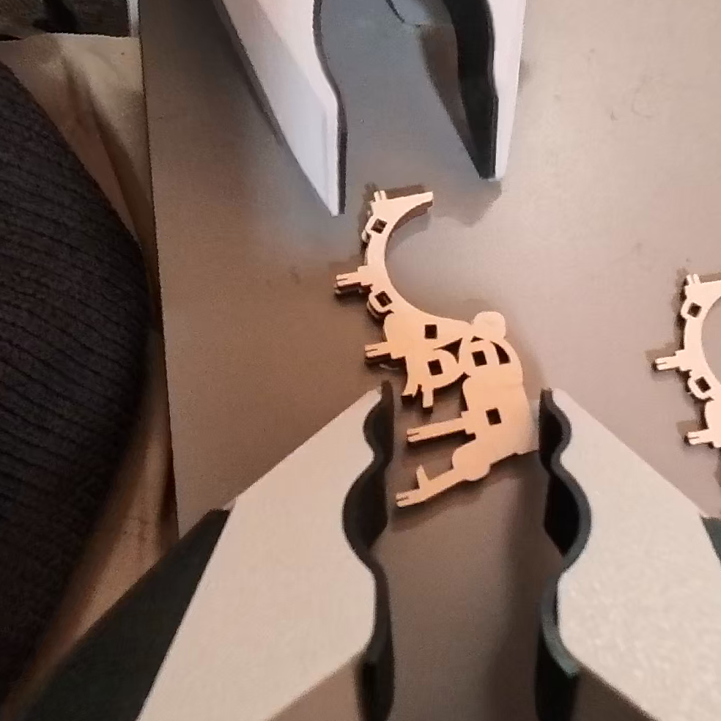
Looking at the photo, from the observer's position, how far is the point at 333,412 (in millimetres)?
159

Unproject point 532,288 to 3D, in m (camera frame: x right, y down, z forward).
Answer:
(0.050, -0.019, 0.166)

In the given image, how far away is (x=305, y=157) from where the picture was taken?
16.1 cm

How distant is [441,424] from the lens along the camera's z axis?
0.487 ft

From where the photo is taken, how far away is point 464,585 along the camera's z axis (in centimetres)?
13.7

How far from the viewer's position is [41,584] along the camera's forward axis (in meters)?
0.204

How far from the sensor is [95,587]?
0.729 feet

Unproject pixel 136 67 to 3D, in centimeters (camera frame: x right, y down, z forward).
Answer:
(-10.1, -13.7, 33.6)

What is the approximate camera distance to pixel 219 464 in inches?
6.20

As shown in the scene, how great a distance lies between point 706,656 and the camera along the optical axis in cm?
6.0

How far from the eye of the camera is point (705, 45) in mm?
193
